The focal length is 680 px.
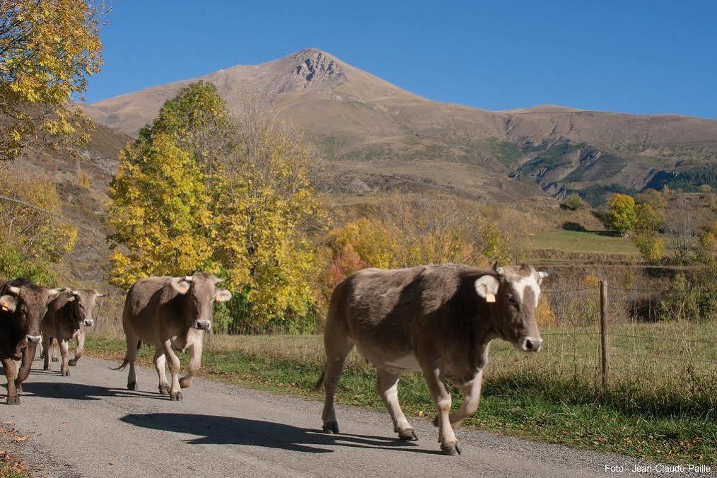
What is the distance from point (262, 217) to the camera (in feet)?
103

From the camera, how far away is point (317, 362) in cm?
1690

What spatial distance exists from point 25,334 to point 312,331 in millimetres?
30297

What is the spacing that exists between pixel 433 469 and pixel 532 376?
5.28 metres

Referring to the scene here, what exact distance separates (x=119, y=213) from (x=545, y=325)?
59.3 ft

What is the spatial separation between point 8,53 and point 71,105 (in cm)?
243

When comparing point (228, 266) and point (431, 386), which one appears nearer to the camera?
point (431, 386)

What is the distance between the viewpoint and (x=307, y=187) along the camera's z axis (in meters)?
35.8

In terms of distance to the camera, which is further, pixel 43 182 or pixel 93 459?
pixel 43 182

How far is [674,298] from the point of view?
13321mm

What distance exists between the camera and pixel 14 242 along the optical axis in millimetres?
33879

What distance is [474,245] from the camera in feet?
177

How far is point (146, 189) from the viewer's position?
97.2ft

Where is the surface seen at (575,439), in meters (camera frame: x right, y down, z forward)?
(2.93, 2.70, 9.24)

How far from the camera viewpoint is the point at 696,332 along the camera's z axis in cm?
1256

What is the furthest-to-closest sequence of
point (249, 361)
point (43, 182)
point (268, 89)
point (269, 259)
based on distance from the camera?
point (43, 182) → point (268, 89) → point (269, 259) → point (249, 361)

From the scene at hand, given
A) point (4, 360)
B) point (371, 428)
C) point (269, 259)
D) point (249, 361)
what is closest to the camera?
point (371, 428)

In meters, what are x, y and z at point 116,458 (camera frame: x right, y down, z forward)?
(-2.88, 2.61, 8.14)

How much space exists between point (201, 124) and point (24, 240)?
13529mm

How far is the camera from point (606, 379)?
445 inches

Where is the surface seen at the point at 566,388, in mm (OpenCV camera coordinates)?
(3513, 2523, 11558)

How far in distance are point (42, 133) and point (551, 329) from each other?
17256 mm

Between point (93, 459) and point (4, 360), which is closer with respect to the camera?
point (93, 459)
